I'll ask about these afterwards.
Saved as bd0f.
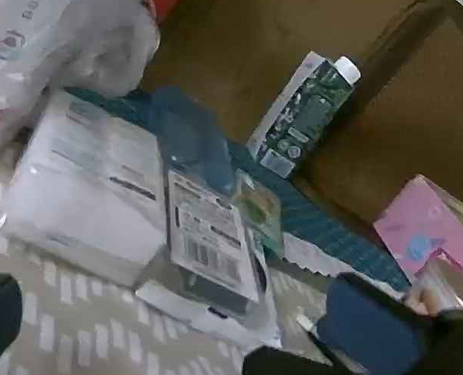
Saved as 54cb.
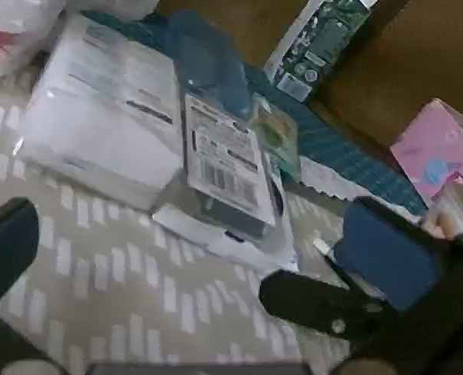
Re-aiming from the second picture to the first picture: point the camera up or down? Up
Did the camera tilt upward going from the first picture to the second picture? No
